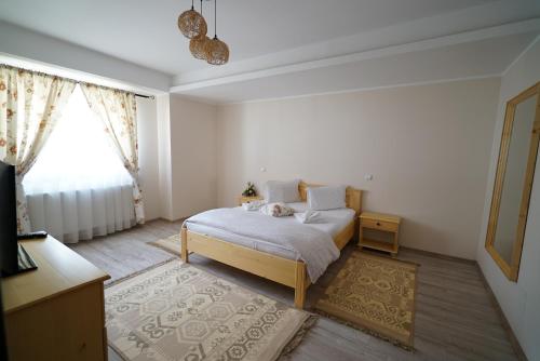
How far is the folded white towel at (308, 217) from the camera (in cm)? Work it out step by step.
Edge pixels: (294, 217), (320, 217)
Physical span ≈ 31.9 cm
Span in the image = 320 - 294 = 26 px
Focal length ≈ 240 px
Depth = focal length × physical span / span in the image = 240 × 31.9 / 26 = 294.5 cm
